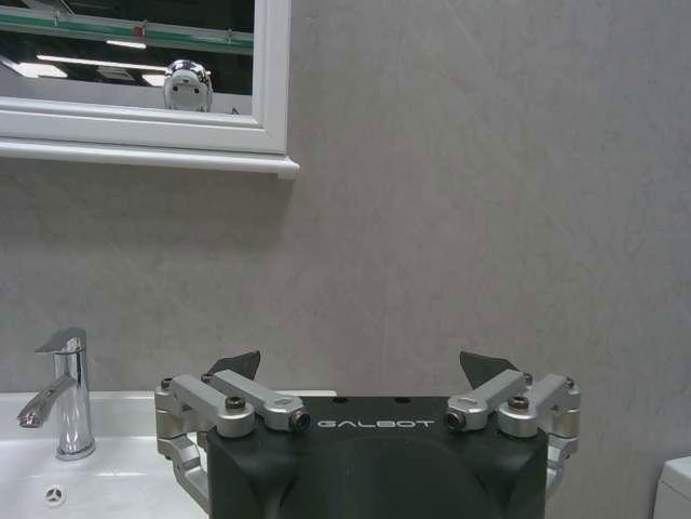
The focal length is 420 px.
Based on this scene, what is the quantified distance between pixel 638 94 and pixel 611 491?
68.4cm

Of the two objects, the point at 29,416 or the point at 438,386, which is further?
the point at 438,386

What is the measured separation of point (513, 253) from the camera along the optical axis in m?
0.68

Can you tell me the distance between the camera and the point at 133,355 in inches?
25.87

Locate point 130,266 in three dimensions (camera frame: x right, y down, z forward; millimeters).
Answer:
(-315, 7, 637)

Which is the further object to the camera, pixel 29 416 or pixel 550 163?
pixel 550 163

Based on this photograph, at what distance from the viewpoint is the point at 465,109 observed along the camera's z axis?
2.082 ft

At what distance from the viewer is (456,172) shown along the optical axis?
649 millimetres

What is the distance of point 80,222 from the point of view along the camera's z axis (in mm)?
616

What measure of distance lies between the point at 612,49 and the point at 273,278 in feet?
2.07

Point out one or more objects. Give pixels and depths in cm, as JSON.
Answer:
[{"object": "grey wall", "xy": [464, 195], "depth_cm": 65.5}, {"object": "tap", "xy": [65, 391], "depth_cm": 55.8}]

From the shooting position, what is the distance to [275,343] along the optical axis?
672 mm

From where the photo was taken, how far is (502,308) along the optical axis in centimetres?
68.8

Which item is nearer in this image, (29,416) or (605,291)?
(29,416)

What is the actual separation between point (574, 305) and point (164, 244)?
66.5cm

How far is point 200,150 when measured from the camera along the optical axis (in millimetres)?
532

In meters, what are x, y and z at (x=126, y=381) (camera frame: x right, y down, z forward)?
(-0.333, 0.188, 0.661)

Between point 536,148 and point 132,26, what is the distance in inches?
24.07
